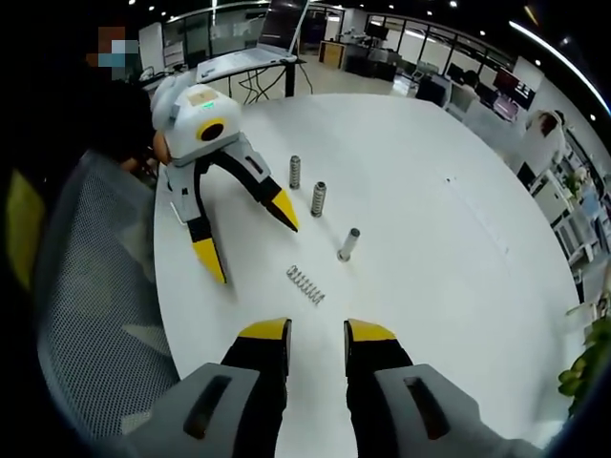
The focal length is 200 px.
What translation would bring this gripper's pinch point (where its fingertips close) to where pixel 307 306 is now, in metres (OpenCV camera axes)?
(-0.010, 0.022, 0.095)

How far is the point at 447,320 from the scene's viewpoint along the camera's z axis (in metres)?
0.216

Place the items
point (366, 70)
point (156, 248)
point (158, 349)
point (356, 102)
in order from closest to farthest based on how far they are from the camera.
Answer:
point (158, 349), point (156, 248), point (356, 102), point (366, 70)

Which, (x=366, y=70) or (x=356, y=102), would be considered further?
(x=366, y=70)

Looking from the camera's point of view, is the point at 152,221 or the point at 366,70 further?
the point at 366,70

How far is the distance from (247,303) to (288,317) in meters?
0.050

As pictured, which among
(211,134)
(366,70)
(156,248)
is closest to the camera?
(211,134)

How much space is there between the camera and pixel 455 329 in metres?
0.207

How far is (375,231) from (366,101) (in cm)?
55.1

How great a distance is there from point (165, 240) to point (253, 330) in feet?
0.815

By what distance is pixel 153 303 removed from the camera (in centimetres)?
21.3

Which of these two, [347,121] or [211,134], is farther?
[347,121]

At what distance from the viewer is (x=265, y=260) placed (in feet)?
0.809

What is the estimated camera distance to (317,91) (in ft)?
8.269

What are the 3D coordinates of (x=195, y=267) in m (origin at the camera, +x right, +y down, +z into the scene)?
(-0.154, 0.045, 0.230)

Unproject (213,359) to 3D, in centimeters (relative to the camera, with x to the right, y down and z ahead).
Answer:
(-11.1, 14.0, 17.4)

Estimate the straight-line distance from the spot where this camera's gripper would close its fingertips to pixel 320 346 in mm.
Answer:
94

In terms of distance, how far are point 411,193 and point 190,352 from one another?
1.385 ft

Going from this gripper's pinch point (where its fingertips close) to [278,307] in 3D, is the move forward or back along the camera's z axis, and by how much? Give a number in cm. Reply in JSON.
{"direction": "forward", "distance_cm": 9.1}

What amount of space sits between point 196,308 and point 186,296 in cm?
2.2

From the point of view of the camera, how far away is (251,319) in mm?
206

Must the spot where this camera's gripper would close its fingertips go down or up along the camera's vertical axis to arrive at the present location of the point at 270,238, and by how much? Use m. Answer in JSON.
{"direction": "up", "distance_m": 0.056}

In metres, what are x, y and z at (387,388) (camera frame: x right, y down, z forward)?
(0.023, 0.048, 0.046)

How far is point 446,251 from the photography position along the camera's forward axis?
27.6cm

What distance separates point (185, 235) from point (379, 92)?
395.4cm

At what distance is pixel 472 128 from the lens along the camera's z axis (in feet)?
2.434

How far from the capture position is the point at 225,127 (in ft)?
0.500
